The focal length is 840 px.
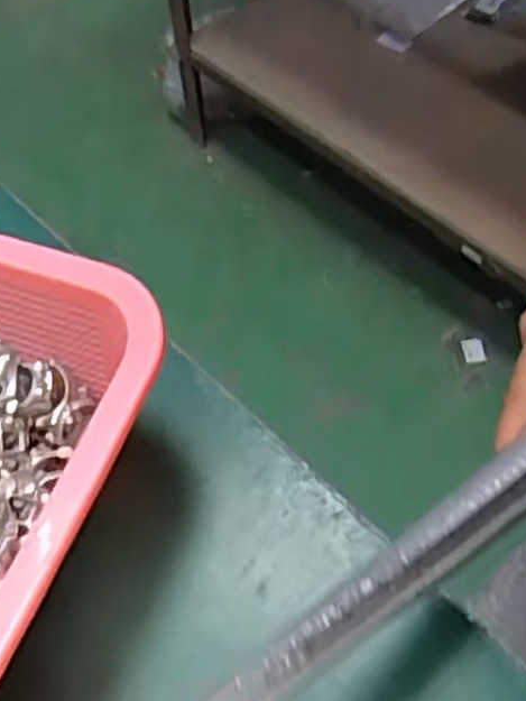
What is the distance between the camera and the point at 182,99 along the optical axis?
153.5 cm

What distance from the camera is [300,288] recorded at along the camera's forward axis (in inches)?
51.94

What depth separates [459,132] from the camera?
1310mm

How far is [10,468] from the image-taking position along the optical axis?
31.1 centimetres

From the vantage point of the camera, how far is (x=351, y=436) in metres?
1.177

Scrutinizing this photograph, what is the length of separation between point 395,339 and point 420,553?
3.326 feet

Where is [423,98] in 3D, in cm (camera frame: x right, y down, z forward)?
(26.2, -41.2, 134.4)

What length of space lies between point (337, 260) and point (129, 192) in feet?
1.217

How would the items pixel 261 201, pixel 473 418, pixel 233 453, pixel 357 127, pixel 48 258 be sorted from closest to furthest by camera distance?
pixel 48 258, pixel 233 453, pixel 473 418, pixel 357 127, pixel 261 201

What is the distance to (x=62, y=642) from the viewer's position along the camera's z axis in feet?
0.975

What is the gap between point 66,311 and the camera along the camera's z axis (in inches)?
12.23

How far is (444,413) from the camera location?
3.900 ft

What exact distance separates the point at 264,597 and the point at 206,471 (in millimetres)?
54

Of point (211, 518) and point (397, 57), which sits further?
point (397, 57)

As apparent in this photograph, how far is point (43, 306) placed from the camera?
1.033 feet

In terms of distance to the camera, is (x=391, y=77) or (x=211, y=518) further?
(x=391, y=77)

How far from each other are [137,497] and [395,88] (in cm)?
117.0

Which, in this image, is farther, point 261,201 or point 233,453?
point 261,201

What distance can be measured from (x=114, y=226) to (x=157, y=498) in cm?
107.1

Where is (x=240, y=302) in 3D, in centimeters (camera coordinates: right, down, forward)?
(-3.5, -7.5, 129.6)

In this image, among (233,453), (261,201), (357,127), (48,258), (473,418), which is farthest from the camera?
(261,201)

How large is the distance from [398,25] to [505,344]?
1.886 feet

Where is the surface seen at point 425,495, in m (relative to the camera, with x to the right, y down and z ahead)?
(0.224, 0.198, 1.163)
